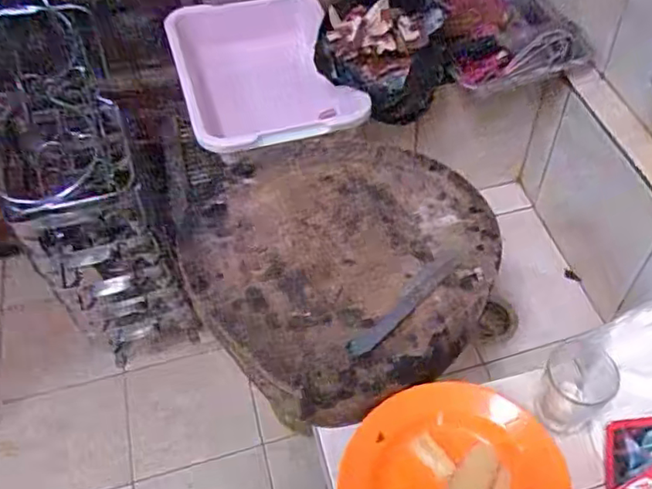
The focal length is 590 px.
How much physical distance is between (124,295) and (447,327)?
0.854 metres

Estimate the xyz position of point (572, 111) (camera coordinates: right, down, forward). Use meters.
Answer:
(0.420, -0.223, 0.987)

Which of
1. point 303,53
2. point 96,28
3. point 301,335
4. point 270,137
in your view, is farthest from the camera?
point 96,28

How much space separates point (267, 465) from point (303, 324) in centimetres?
80.6

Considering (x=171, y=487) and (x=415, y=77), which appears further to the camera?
(x=171, y=487)

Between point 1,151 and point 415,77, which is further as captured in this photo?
point 1,151

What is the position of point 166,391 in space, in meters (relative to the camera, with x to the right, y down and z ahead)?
(-0.365, 0.351, 1.430)

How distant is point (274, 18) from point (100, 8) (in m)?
0.535

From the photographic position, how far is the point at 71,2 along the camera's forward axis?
122.4cm

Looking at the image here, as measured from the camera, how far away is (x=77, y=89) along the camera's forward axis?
1.289 m

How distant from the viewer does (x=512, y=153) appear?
111.2 centimetres

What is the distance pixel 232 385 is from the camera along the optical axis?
4.638 ft

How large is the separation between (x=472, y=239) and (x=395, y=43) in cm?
32.4

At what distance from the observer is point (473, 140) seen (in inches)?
42.39

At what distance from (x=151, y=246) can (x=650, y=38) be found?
0.946 meters

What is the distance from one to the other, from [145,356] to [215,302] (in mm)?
887

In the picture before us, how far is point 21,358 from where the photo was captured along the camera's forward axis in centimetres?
164.1

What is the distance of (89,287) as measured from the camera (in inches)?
48.73

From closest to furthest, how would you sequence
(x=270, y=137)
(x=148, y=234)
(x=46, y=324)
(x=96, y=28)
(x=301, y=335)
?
1. (x=301, y=335)
2. (x=270, y=137)
3. (x=148, y=234)
4. (x=96, y=28)
5. (x=46, y=324)

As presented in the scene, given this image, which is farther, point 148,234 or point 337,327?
point 148,234

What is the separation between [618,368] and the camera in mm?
532

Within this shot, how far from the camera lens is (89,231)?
3.815 feet

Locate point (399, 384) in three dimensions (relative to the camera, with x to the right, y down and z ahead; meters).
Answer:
(0.076, 0.141, 0.578)
